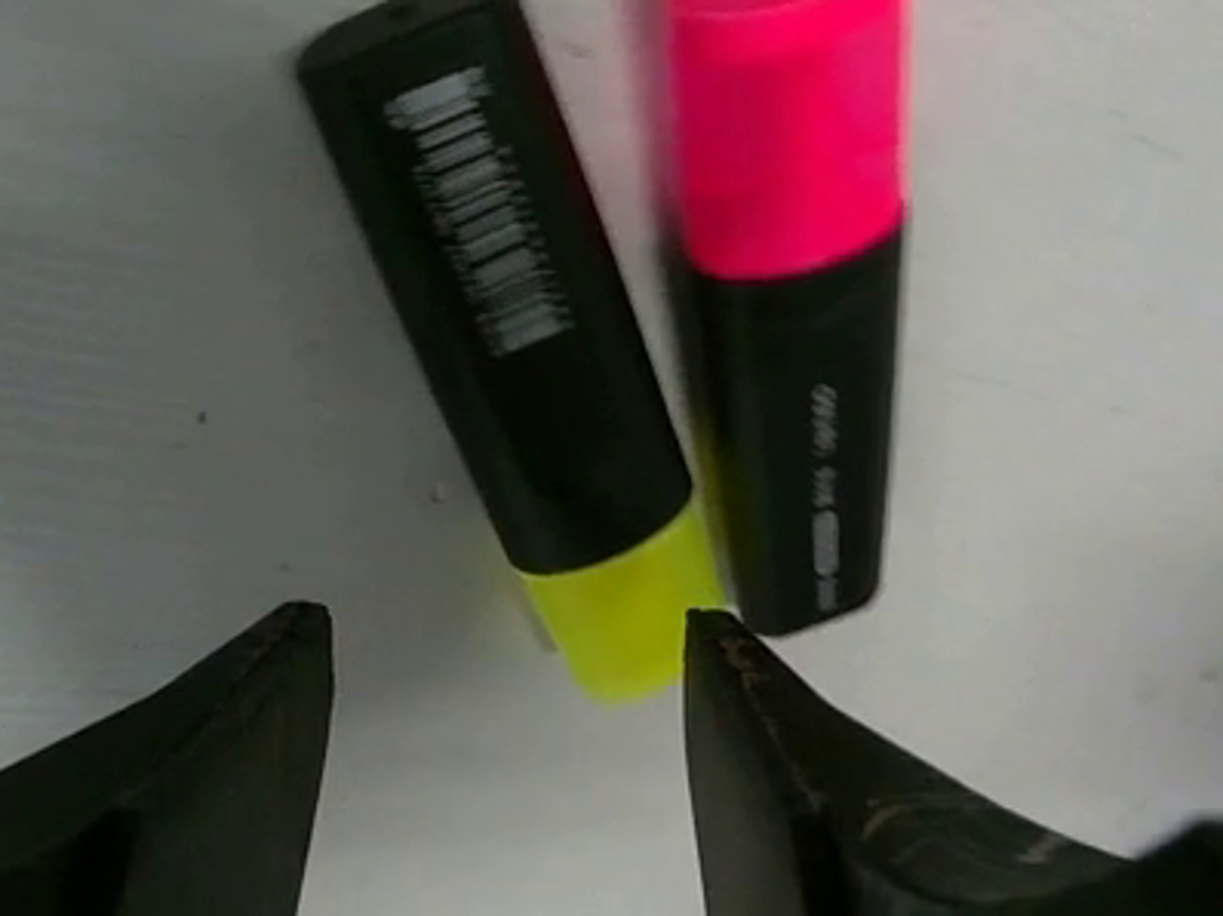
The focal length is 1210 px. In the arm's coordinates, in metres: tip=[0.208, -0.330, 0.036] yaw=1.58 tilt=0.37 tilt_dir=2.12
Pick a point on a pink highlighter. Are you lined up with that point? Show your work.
Pink highlighter: at (785, 29)
Going straight down, the gripper lands at: (447, 501)
Offset right in the picture ~ 0.034 m
Offset up in the picture ~ 0.068 m
Picture right, in the arm's axes = (cos(yaw), sin(yaw)) = (cos(1.58), sin(1.58)) = (-0.009, 1.000)
Picture up, in the arm's axes = (-sin(yaw), cos(yaw)) = (-1.000, -0.009)
Move = offset right * picture right + offset up * picture up = 0.034 * (-0.009, 1.000) + 0.068 * (-1.000, -0.009) = (-0.068, 0.033) m
Target = tip + move = (0.208, -0.330) + (-0.068, 0.033) = (0.140, -0.297) m
Distance to move = sqrt((-0.068)**2 + 0.033**2) = 0.076 m
Lined up (within 0.02 m)? 0.076 >= 0.02, so no
